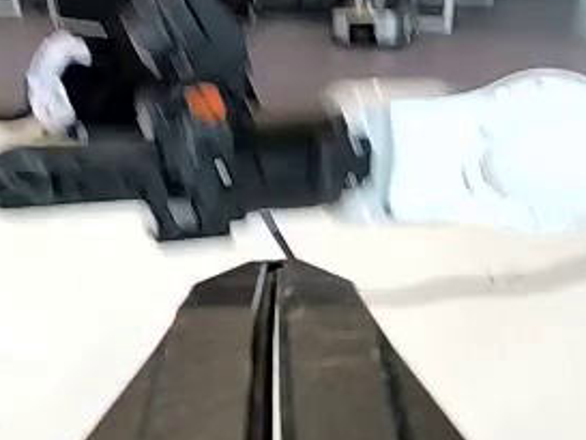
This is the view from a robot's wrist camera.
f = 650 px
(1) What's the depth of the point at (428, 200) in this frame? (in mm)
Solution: Approx. 275 mm.
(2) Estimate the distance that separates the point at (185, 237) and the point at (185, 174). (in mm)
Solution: Approx. 29 mm.
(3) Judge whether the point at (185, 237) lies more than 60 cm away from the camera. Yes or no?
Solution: No.
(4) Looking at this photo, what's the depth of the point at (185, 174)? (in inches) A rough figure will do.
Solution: Approx. 10 in.
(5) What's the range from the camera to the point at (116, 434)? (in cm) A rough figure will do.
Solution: Approx. 6 cm.
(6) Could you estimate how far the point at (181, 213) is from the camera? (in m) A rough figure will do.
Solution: Approx. 0.26 m.
